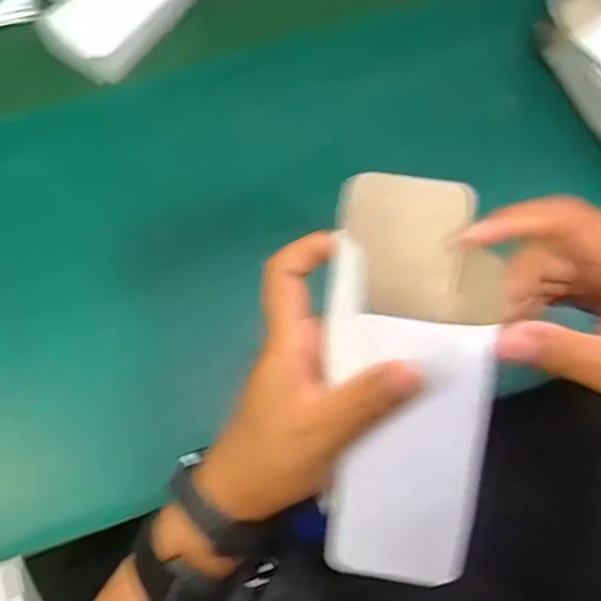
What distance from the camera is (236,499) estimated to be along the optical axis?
11.90 inches

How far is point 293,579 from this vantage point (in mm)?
347

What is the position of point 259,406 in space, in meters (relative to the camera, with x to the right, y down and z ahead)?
(-0.021, 0.052, 0.301)

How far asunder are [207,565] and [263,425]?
0.248 feet

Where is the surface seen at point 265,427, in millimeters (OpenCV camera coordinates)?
(-18, 61, 297)

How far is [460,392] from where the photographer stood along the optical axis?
28.3cm

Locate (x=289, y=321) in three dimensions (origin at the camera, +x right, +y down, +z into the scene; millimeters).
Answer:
(-6, 10, 308)

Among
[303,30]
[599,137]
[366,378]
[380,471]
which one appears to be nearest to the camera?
[366,378]

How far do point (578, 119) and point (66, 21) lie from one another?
44.0 centimetres

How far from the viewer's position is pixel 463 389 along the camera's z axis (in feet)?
0.926

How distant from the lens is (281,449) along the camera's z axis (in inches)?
11.49

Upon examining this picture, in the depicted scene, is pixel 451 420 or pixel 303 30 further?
pixel 303 30

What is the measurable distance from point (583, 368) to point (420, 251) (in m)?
0.088

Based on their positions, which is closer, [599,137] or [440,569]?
[440,569]

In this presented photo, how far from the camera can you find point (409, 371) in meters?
0.268

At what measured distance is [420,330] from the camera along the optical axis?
27.7 cm

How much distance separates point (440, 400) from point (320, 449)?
0.196ft

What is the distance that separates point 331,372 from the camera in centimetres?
30.8

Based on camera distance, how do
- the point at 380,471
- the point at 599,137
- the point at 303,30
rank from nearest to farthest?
the point at 380,471 < the point at 599,137 < the point at 303,30

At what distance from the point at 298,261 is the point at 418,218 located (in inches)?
2.51

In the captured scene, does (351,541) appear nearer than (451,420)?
No

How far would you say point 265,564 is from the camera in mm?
348

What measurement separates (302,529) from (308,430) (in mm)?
94
